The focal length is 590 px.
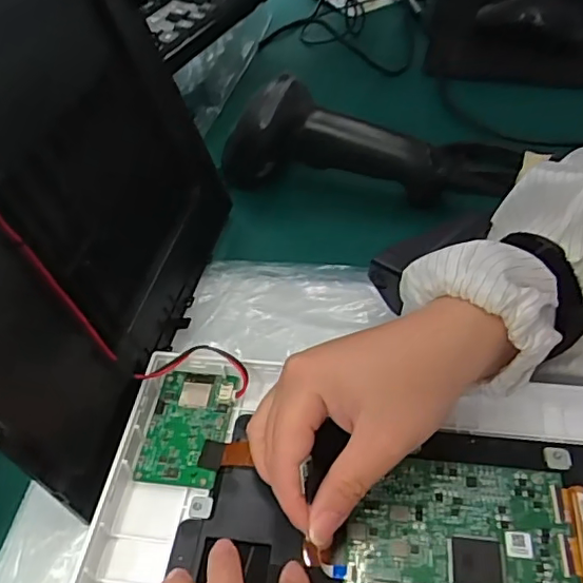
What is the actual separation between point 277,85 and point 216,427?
25.7 cm

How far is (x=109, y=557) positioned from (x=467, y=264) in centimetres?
20.6

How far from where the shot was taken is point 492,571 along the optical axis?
0.791 ft

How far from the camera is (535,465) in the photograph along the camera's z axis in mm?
280

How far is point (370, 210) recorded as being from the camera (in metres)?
0.451

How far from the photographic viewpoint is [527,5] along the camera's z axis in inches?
24.55

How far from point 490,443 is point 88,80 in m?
0.263

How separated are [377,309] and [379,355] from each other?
0.115m

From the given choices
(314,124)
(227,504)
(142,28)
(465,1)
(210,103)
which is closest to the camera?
(227,504)

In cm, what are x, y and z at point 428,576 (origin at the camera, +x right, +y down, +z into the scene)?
(5.6, 11.7, 24.1)

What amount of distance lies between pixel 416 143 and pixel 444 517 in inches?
10.39

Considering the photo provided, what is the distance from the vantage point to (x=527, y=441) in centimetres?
28.7

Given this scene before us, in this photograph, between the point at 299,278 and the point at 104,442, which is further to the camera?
the point at 299,278

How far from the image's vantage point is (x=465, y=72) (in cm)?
58.7

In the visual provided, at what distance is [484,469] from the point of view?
272 mm

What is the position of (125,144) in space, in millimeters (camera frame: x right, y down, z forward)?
(-91, -80, 325)

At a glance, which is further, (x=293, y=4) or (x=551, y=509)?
(x=293, y=4)

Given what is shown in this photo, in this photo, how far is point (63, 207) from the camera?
275 mm

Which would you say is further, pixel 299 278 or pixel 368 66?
pixel 368 66

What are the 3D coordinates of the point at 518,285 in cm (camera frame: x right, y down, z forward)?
(9.9, -0.3, 25.7)

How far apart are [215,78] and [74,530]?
1.471 feet

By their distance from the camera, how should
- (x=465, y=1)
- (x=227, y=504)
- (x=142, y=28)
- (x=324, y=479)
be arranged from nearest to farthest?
(x=324, y=479) → (x=227, y=504) → (x=142, y=28) → (x=465, y=1)

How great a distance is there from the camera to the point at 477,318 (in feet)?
0.824
